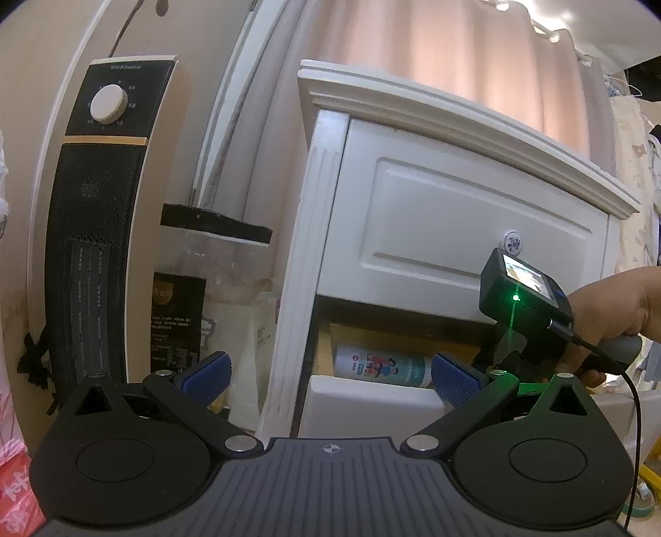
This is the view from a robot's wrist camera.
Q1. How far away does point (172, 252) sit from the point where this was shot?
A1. 392 millimetres

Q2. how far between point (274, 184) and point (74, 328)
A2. 586 millimetres

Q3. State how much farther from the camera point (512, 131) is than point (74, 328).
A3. 37 millimetres

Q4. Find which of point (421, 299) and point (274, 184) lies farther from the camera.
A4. point (274, 184)

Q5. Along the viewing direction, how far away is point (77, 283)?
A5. 221 millimetres

